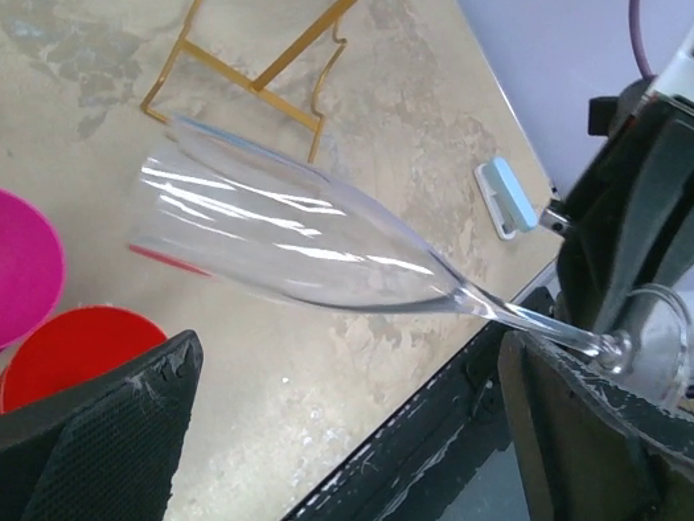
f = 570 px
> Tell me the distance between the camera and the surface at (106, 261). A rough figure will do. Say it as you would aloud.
Forty-seven centimetres
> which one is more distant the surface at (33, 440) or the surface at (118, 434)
The surface at (118, 434)
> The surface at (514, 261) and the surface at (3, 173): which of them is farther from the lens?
The surface at (514, 261)
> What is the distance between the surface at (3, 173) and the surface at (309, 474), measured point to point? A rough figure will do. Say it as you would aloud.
Thirty-five centimetres
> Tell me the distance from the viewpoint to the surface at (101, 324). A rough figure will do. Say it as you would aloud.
Thirty-one centimetres
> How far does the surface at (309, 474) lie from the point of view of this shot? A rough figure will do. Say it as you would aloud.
Fifty-three centimetres
